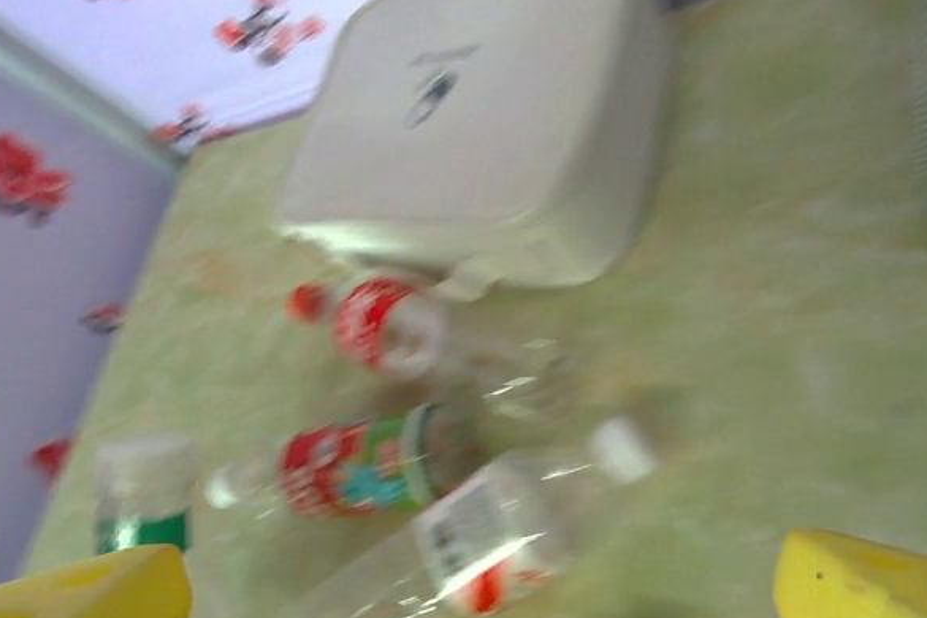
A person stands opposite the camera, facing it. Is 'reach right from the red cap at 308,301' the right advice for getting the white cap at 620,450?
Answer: No.
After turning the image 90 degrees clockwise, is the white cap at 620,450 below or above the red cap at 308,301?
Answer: Below.
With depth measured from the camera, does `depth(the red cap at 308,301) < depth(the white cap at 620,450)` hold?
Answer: No.
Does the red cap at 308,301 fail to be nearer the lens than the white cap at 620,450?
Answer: Yes.
